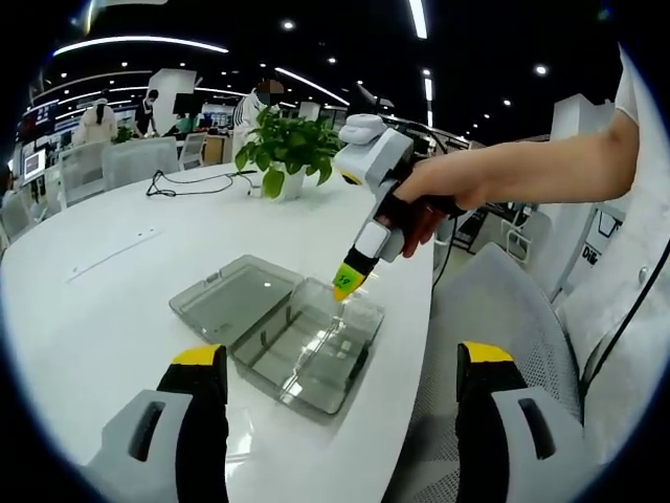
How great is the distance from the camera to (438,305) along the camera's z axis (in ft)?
1.212

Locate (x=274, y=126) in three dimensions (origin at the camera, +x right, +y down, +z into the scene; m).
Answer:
(-0.206, -0.395, 0.604)

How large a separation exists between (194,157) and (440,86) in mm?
4555

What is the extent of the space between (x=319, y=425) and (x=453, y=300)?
0.290 meters

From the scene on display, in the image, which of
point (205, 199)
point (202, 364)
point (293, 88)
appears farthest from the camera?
point (293, 88)

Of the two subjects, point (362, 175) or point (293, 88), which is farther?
point (293, 88)

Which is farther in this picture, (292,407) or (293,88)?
(293,88)

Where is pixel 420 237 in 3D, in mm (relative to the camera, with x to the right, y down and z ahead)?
(91, -14, 236)

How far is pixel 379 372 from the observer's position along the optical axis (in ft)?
0.782

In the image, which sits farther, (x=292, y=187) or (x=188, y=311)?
(x=292, y=187)

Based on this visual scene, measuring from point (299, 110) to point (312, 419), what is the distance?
19.930 feet

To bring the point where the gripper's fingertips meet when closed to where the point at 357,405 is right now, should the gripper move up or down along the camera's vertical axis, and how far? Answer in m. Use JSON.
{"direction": "down", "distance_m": 0.108}

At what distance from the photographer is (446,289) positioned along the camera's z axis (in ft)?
1.254

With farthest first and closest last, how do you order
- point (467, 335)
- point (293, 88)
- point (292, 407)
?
point (293, 88), point (467, 335), point (292, 407)

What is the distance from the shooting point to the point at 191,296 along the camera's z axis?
23.7 centimetres

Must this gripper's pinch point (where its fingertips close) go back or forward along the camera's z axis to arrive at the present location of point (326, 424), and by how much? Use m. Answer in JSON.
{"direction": "forward", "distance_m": 0.053}

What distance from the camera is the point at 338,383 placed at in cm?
21.6

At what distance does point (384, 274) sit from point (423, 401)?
0.890 feet

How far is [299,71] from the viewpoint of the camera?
147.50 inches

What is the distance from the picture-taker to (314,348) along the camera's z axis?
0.831 ft

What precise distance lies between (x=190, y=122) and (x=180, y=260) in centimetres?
366.2

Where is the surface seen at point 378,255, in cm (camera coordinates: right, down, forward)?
(3.7, 0.5, 20.5)

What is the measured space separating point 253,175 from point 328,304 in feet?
2.815

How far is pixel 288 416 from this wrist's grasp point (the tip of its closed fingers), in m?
0.130

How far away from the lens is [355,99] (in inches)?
67.30

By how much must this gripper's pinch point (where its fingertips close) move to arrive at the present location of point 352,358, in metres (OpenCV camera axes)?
(0.013, 0.076, 0.135)

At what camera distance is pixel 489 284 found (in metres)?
0.284
